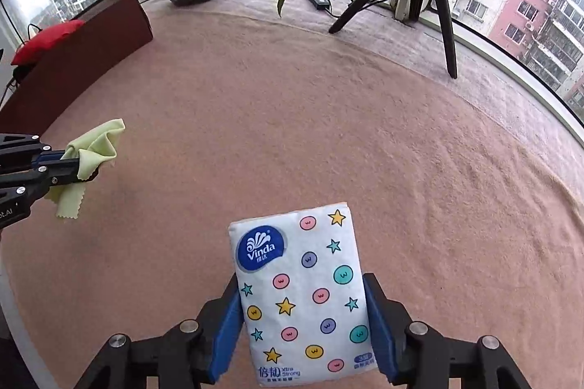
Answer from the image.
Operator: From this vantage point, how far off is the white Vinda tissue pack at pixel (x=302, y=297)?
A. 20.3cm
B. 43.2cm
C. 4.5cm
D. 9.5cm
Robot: D
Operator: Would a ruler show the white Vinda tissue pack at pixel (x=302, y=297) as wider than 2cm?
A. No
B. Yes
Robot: B
